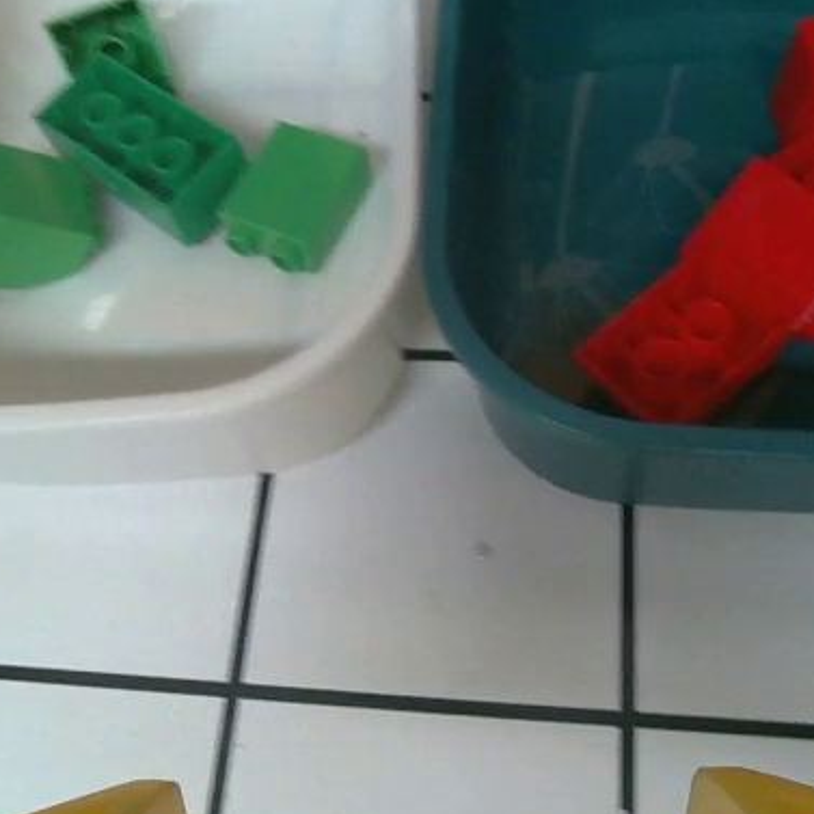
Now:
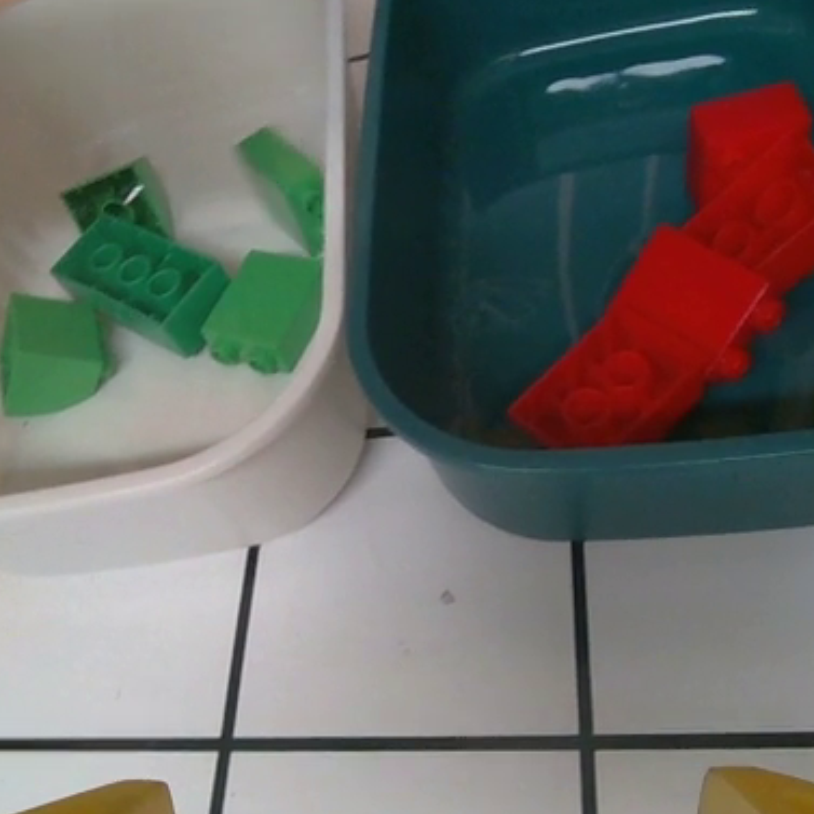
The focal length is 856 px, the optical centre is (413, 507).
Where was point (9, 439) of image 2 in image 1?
out of view
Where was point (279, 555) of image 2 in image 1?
[297, 487]
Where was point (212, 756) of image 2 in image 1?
[219, 702]
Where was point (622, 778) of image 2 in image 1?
[663, 759]
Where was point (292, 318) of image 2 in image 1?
[323, 211]
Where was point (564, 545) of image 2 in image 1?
[614, 506]
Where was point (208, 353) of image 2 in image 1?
[221, 239]
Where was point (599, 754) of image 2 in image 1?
[639, 732]
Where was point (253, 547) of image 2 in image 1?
[267, 474]
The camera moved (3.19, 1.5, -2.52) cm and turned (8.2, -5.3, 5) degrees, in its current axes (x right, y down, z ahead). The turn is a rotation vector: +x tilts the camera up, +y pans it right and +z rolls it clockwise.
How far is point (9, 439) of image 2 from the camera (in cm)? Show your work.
Same point in image 1: out of view, so can't triangulate
Depth: about 30.7 cm
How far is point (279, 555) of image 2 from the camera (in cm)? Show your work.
Same point in image 1: (297, 487)
Lens distortion: small
Without the rotation = (297, 487) rotated by (-8.2, 5.3, -5) degrees = (380, 616)
Disparity in x = 380 - 279 = 101 px
Pixels from centre = 380 - 413 = -33 px
Depth = (focal length * move right - pixels from centre * move ahead) / disparity = (856 * 3.19 - (-33) * (-2.52)) / 101 = (2730.64 - 83.16) / 101 = 2647.48 / 101 = 26.2 cm
